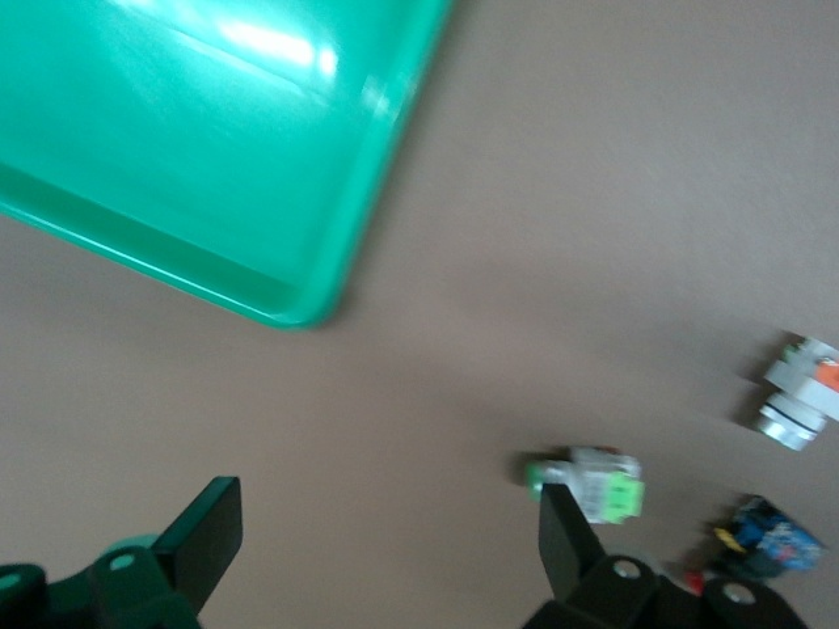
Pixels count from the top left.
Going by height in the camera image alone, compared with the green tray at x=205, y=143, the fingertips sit lower.
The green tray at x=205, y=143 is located 9.3 in from the end effector's fingertips.
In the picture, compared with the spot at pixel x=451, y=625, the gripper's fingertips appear higher.
